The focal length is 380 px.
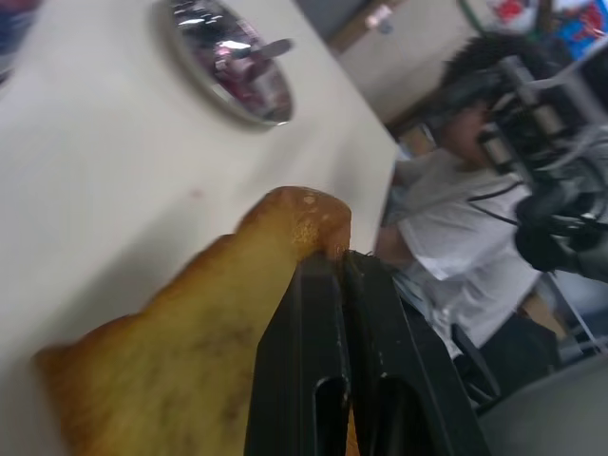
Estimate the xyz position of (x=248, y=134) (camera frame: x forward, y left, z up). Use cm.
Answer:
(32.7, 4.9, 8.3)

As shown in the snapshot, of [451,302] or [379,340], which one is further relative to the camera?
[451,302]

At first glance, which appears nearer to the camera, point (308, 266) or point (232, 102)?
point (308, 266)

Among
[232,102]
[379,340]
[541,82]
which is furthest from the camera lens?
[232,102]

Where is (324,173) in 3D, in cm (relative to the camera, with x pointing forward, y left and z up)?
(40.8, -2.1, 6.1)

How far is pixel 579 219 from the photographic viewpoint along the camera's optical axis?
306 mm

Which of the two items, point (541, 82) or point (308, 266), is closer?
point (308, 266)

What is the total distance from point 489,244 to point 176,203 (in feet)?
2.53

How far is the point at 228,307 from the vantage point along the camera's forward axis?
0.12 meters

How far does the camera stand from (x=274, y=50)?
0.38 metres

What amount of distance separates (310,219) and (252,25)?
41.3 centimetres

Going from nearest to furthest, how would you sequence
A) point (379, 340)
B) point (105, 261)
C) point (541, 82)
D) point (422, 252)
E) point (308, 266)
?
point (379, 340) < point (308, 266) < point (105, 261) < point (541, 82) < point (422, 252)

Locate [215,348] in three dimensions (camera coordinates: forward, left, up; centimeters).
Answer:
(11.5, 2.8, -3.6)

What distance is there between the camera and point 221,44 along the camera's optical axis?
1.141 ft

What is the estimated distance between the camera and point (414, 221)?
0.86 meters

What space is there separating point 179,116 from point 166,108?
1.0 centimetres

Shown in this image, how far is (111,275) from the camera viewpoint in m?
0.17

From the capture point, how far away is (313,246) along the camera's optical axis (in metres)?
0.11

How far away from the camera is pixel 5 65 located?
154 mm

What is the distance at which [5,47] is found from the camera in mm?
148

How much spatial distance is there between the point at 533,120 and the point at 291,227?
0.23 m

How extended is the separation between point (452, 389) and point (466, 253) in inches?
33.29

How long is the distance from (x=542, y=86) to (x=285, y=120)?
0.21 m
